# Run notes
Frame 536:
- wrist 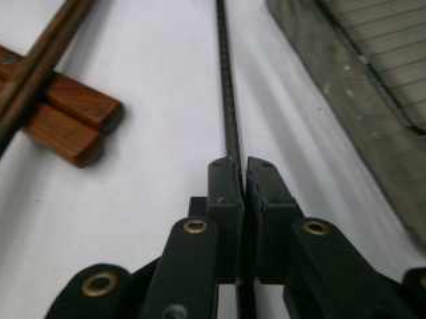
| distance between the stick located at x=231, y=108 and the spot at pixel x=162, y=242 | 6.4 centimetres |
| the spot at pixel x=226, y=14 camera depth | 15.7 centimetres |
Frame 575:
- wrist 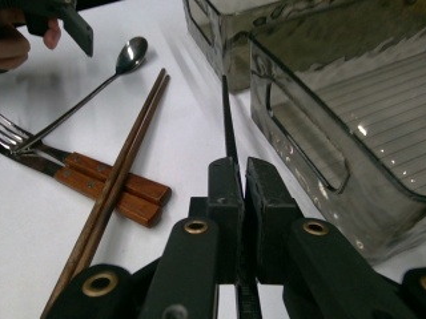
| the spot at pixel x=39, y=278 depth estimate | 18.5 centimetres |
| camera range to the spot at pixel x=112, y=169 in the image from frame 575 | 21.4 centimetres |
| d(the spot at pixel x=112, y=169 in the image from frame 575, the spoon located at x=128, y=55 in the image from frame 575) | 15.8 centimetres |
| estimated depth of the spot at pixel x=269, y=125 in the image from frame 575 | 22.0 centimetres |
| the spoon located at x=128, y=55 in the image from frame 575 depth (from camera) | 31.4 centimetres |
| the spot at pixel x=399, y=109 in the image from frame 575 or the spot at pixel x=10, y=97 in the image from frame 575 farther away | the spot at pixel x=10, y=97 in the image from frame 575 |
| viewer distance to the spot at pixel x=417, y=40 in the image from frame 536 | 14.6 centimetres |
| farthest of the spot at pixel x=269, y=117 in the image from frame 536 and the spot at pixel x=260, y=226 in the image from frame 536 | the spot at pixel x=269, y=117 in the image from frame 536 |
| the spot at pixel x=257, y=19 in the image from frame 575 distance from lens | 22.5 centimetres |
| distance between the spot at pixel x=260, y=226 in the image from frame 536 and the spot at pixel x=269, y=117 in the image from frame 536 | 6.7 centimetres |
